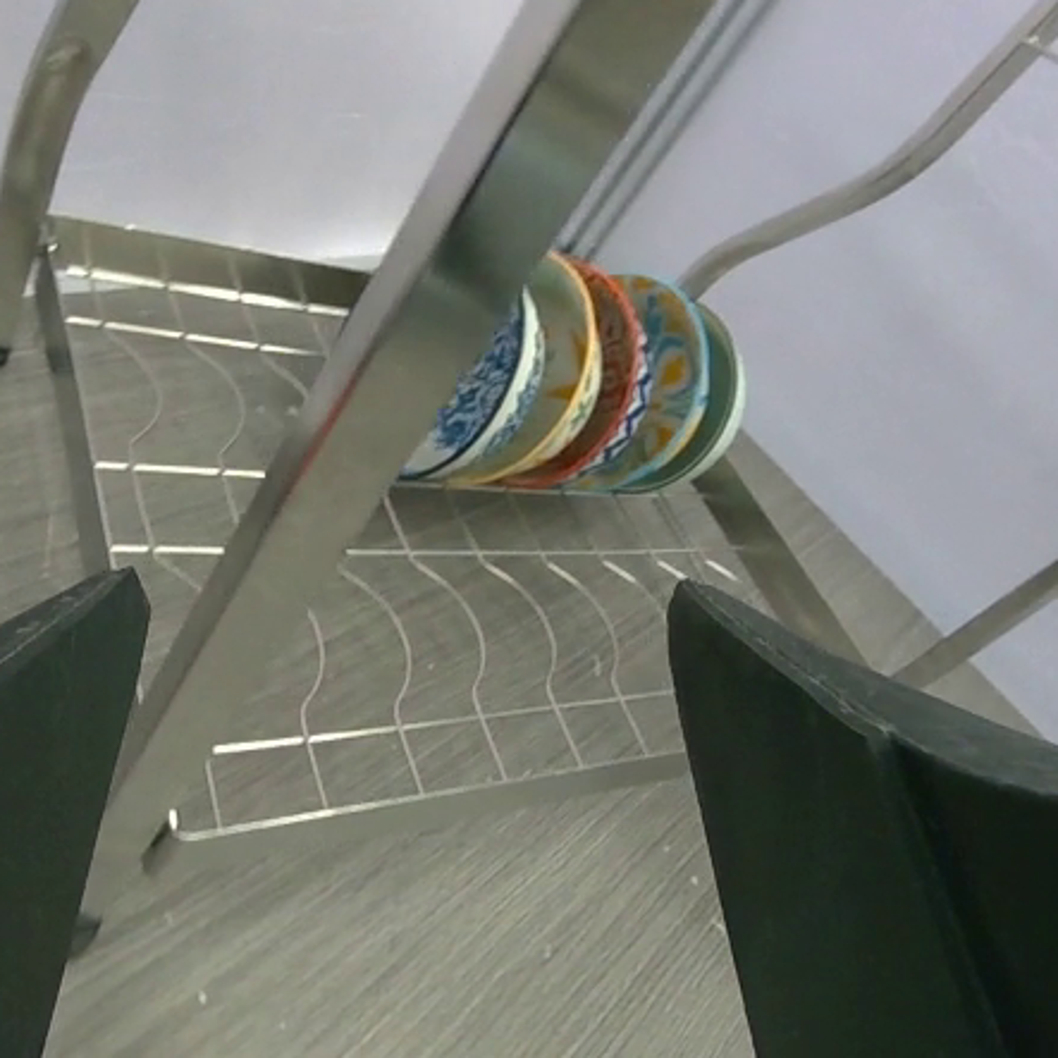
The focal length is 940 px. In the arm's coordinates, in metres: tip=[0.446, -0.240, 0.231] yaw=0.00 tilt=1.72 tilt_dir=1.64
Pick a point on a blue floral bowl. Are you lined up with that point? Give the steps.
Blue floral bowl: pixel (483, 414)
Going straight down, the gripper lands at: (93, 1034)
Offset right in the image ~ 0.082 m
Offset up in the image ~ 0.220 m
Image right, in the arm's axes = (cos(yaw), sin(yaw)) = (cos(0.00), sin(0.00)) = (1.000, 0.000)
Image up, in the arm's axes = (-sin(yaw), cos(yaw)) = (0.000, 1.000)
Move = offset right * image right + offset up * image up = 0.082 * (1.000, 0.000) + 0.220 * (0.000, 1.000) = (0.082, 0.220) m
New position = tip + move = (0.446, -0.240) + (0.082, 0.220) = (0.528, -0.020) m
Distance to move = sqrt(0.082**2 + 0.220**2) = 0.235 m
Lined up (within 0.02 m)? 0.235 >= 0.02, so no
